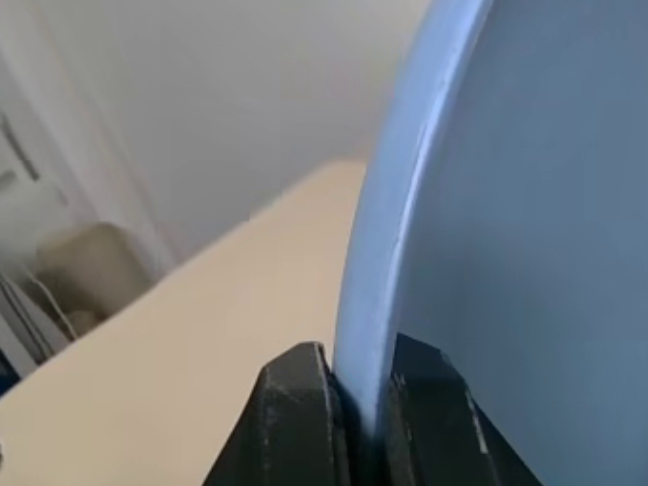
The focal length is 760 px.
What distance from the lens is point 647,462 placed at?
16.8 cm

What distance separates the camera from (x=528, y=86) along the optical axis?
11.7cm

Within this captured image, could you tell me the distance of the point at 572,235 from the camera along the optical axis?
131 mm

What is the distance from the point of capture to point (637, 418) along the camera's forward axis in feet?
0.532

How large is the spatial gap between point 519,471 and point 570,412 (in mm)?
78

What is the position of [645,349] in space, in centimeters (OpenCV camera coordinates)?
(6.6, 2.2, 15.9)

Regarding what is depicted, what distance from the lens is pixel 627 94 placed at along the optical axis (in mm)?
134

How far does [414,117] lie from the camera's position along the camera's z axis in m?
0.080

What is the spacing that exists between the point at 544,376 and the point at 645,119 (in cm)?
5.0

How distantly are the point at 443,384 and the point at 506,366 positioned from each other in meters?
0.050

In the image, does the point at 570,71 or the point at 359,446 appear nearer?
the point at 359,446

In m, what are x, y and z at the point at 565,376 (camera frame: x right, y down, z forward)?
(0.043, 0.024, 0.136)

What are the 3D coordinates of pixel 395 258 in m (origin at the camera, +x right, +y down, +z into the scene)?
(0.007, 0.002, 0.077)

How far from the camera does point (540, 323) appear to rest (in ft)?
0.420

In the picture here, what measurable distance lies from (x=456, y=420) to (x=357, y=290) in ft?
0.056

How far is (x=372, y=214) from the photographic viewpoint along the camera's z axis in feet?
0.266

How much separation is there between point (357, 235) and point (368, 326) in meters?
0.011

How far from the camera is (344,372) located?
79 millimetres
